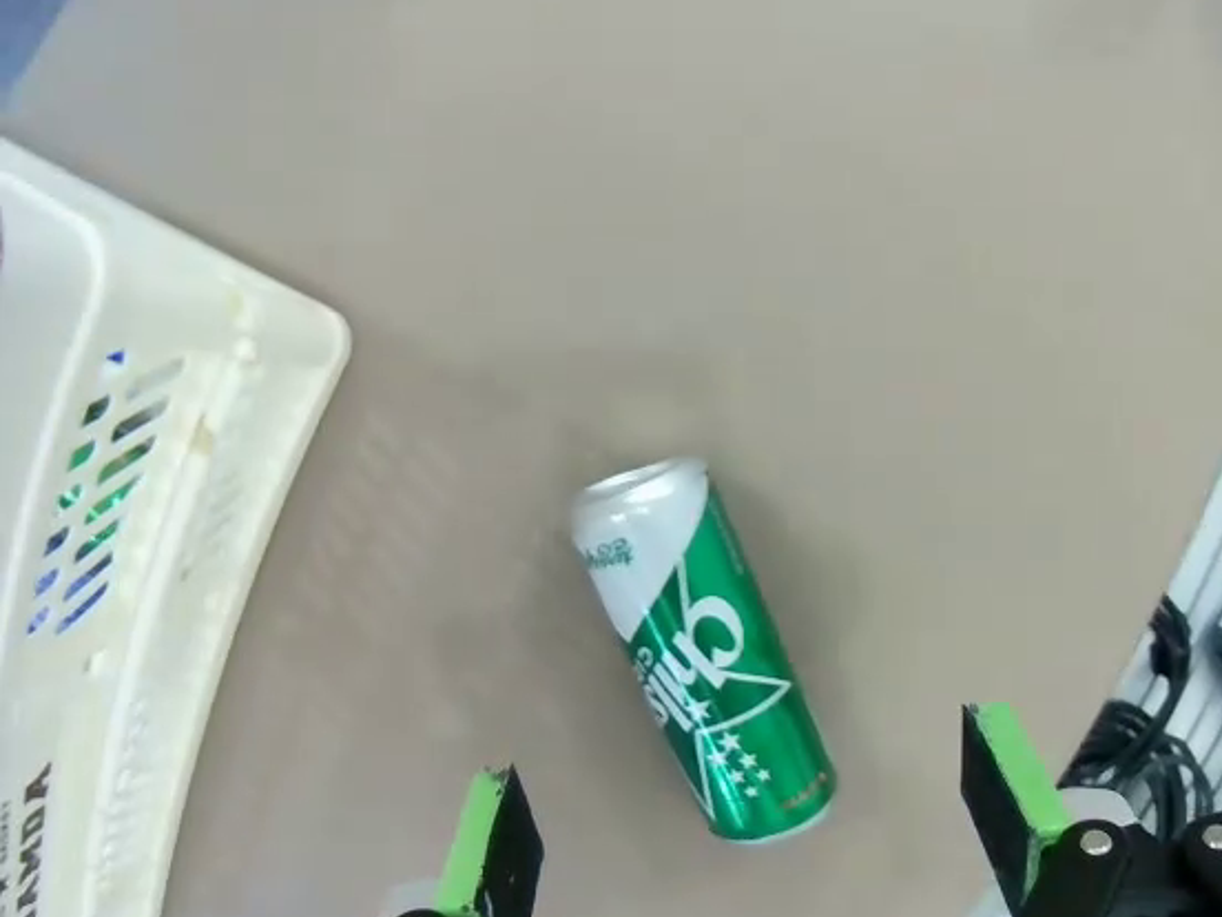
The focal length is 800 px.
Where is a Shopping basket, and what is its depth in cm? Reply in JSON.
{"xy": [133, 625], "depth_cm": 19.0}
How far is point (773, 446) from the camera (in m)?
0.302
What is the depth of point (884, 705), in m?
0.319
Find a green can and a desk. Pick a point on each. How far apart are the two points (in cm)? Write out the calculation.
Green can: pixel (702, 647), depth ≈ 25.5 cm
Desk: pixel (886, 249), depth ≈ 29.9 cm
Difference in the image plane ≈ 16.2 cm
Depth difference = 29.9 − 25.5 = 4.4 cm
Total distance = √(difference in the image plane² + depth difference²) = √(16.2² + 4.4²) = 16.8 cm
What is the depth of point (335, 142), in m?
0.268
